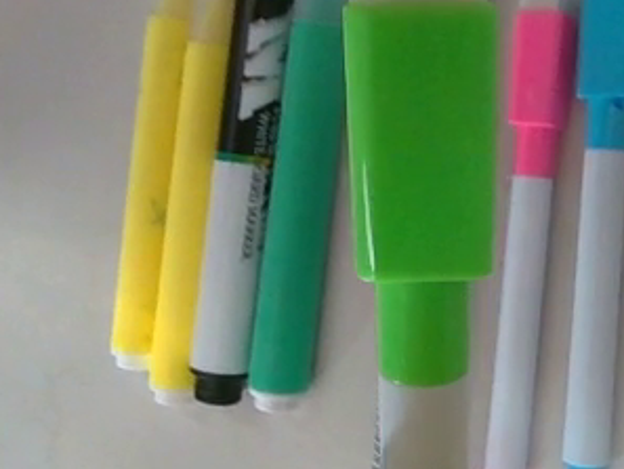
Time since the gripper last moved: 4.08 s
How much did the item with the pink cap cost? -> The photo can't show what it cost, so I can't tell.
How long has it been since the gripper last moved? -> It has been 4.08 s since the gripper last moved.
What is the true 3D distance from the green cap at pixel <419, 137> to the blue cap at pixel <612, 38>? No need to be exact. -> Roughly 11 cm.
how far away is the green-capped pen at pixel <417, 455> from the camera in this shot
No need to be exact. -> It's about 8 cm away.
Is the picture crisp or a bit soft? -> The picture is a bit soft, with fine details such as small print blurred.
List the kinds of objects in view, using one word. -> Markers
